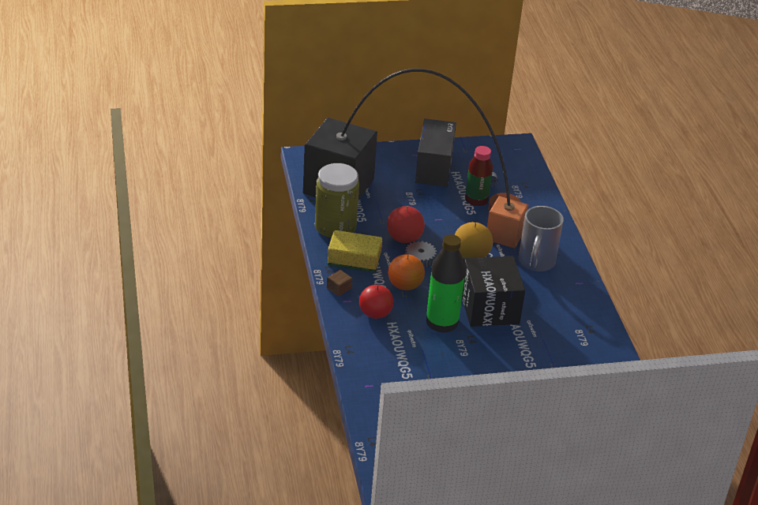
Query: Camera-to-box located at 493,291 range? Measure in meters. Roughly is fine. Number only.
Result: 2.4
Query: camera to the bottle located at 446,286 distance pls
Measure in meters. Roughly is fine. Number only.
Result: 2.4
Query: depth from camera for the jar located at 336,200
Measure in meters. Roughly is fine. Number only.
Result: 2.6
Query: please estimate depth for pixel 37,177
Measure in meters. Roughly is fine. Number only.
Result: 4.0
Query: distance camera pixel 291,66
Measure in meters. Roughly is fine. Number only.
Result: 3.0
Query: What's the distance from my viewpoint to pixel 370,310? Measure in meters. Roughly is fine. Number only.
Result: 2.5
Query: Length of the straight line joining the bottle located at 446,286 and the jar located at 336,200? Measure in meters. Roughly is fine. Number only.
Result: 0.3
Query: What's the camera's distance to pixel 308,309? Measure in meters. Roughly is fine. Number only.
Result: 3.4
